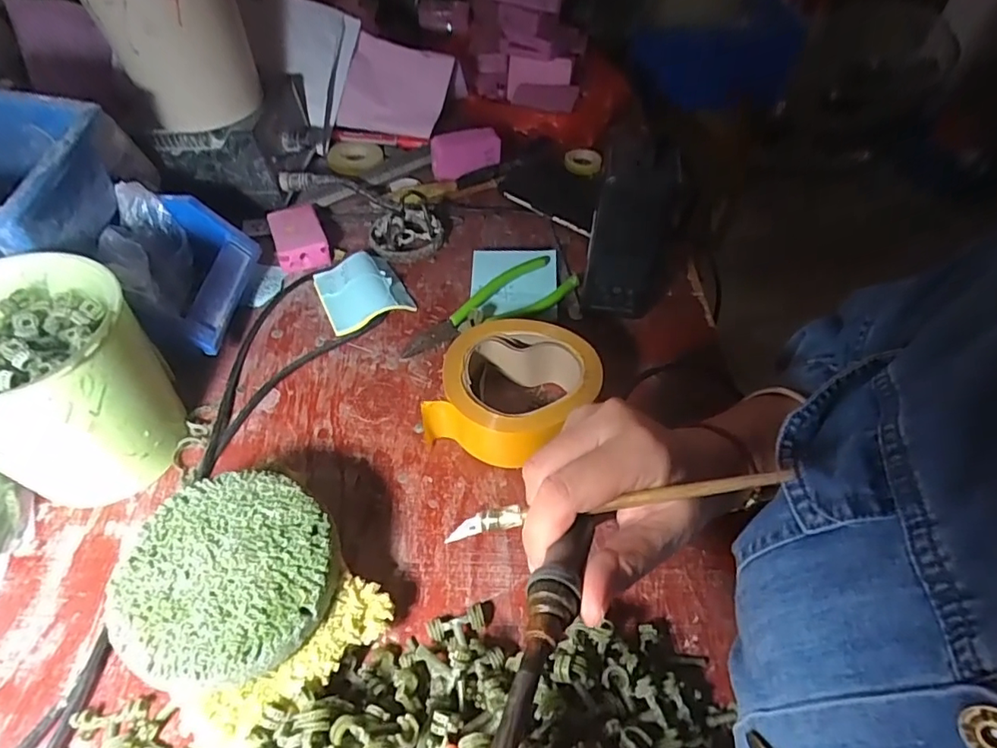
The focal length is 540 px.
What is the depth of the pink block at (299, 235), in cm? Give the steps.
Opposite edges: (291, 207), (307, 271)
Actual span parallel to the image plane ≈ 6.3 cm
Span in the image = √((307 − 291)² + (271 − 207)²) = 66 px
Depth = focal length × actual span ÷ span in the image = 540 × 6.3 ÷ 66 = 51.5 cm
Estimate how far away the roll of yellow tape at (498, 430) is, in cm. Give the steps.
Opposite edges: (422, 401), (594, 401)
Actual span parallel to the image plane ≈ 12.2 cm
Span in the image = 594 − 422 = 172 px
Depth = focal length × actual span ÷ span in the image = 540 × 12.2 ÷ 172 = 38.3 cm
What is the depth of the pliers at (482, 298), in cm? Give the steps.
Opposite edges: (409, 357), (573, 275)
Actual span parallel to the image plane ≈ 15.4 cm
Span in the image = √((573 − 409)² + (357 − 275)²) = 183 px
Depth = focal length × actual span ÷ span in the image = 540 × 15.4 ÷ 183 = 45.4 cm
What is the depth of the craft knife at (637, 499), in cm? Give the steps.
Opposite edges: (452, 532), (792, 470)
Actual span parallel to the image plane ≈ 15.8 cm
Span in the image = √((792 − 452)² + (532 − 470)²) = 346 px
Depth = focal length × actual span ÷ span in the image = 540 × 15.8 ÷ 346 = 24.7 cm
